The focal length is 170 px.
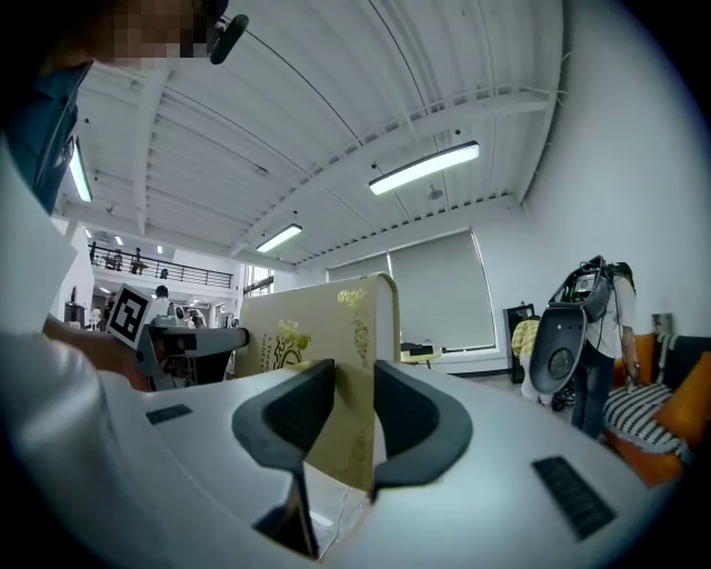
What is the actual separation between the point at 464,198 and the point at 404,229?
1.31 metres

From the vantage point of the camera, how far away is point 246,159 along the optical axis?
143.5cm

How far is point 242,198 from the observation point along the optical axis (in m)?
2.01

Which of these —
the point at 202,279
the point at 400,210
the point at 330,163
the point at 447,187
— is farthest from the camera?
the point at 202,279

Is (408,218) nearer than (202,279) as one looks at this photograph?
Yes

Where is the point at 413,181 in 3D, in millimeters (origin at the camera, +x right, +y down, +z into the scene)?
(809, -1394, 2119)

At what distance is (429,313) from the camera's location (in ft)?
10.19

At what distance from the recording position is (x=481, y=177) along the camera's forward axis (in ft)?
6.37

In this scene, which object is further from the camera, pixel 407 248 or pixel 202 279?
pixel 202 279

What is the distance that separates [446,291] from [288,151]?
3.29 m

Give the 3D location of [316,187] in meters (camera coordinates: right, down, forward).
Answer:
(-0.499, -1.136, 1.877)

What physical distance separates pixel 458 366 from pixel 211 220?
16.391ft

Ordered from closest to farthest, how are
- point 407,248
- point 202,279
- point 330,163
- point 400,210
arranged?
1. point 330,163
2. point 400,210
3. point 407,248
4. point 202,279

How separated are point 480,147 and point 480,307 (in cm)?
251.5

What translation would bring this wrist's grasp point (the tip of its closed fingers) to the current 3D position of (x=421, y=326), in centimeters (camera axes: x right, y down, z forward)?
(129.4, 86.9, 304.2)

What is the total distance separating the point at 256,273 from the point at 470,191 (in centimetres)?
669.4

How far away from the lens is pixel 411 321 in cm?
326.5

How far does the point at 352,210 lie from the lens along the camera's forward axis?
2713 mm

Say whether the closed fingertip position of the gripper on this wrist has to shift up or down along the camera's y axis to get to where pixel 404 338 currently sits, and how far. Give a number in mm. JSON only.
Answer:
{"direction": "down", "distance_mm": 1156}

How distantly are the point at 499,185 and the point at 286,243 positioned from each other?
431.8cm

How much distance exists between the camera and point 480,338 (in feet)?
8.30

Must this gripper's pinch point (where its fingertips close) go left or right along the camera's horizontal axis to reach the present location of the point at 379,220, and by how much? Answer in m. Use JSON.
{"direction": "right", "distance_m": 0.439}

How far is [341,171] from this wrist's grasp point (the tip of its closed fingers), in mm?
2023

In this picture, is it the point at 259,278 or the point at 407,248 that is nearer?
the point at 407,248

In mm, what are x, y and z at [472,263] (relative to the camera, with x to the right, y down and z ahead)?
(2157, -296, 2757)

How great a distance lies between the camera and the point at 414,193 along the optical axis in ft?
7.82

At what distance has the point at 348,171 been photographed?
1.69m
